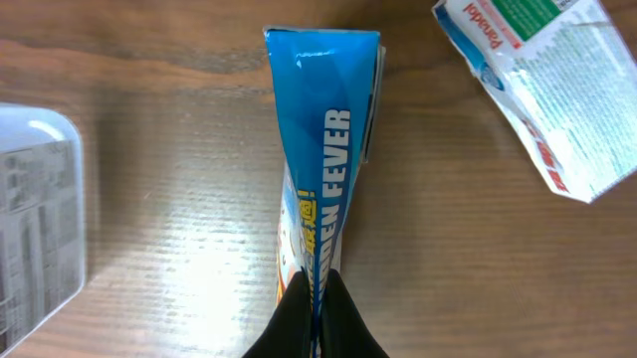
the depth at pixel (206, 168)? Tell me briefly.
The camera is 18.3 centimeters from pixel (206, 168).
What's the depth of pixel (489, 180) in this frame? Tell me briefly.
Its depth is about 18.1 centimeters.
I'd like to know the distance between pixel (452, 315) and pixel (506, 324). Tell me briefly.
Best guess: 3.5 centimeters.
